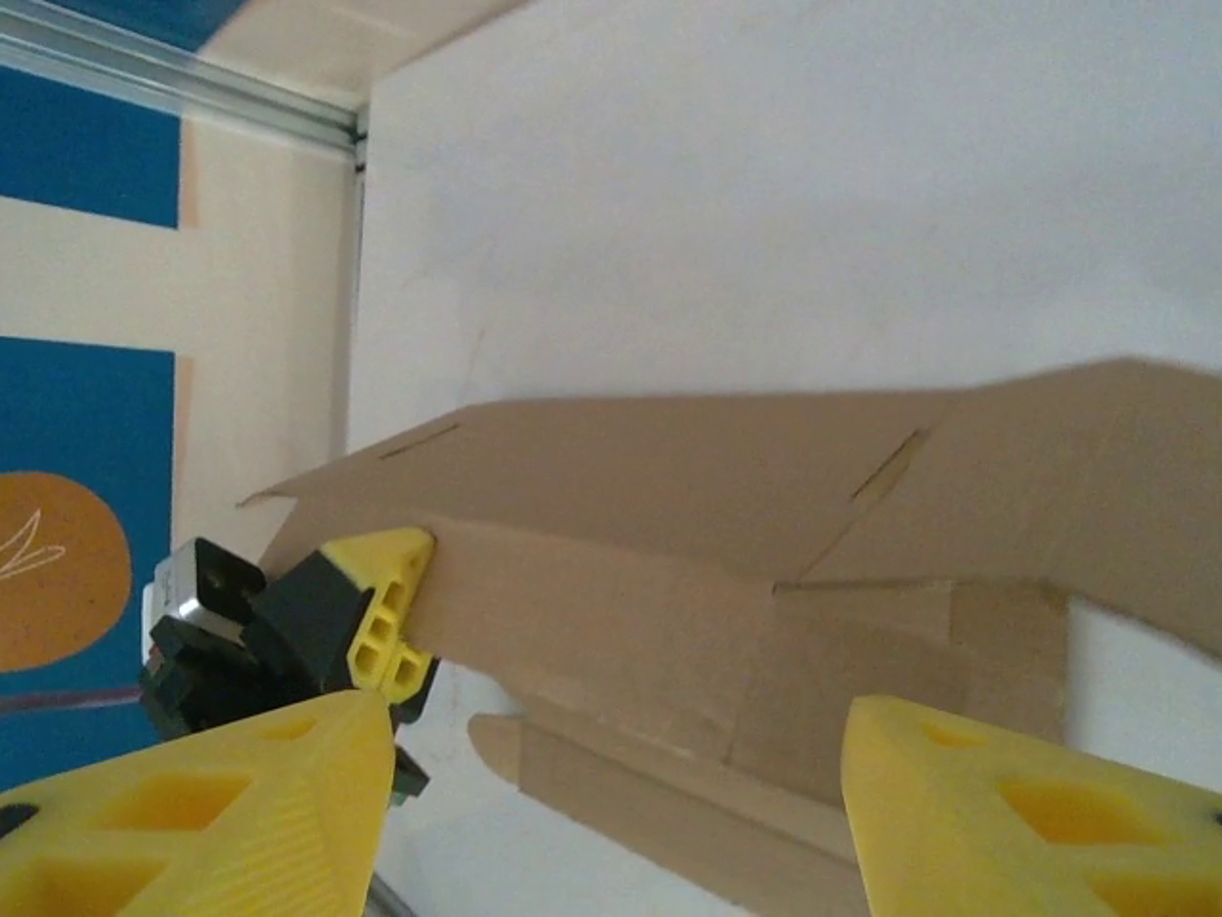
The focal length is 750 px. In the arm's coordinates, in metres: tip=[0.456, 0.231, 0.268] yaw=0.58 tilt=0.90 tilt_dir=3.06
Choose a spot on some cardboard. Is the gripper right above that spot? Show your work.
Cardboard: at (684, 574)
Going straight down, the gripper lands at: (952, 618)
Gap right in the image ≈ -0.069 m
Gap up in the image ≈ 0.006 m
Image right, in the arm's axes = (cos(yaw), sin(yaw)) = (cos(0.58), sin(0.58)) = (0.836, 0.548)
Image up, in the arm's axes = (-sin(yaw), cos(yaw)) = (-0.548, 0.836)
Move = gap right * image right + gap up * image up = -0.069 * (0.836, 0.548) + 0.006 * (-0.548, 0.836) = (-0.061, -0.033) m
Target = tip + move = (0.456, 0.231) + (-0.061, -0.033) = (0.395, 0.198) m
Length of the move = sqrt((-0.061)^2 + (-0.033)^2) = 0.069 m
Lined up (within 0.02 m)? 0.069 >= 0.02, so no
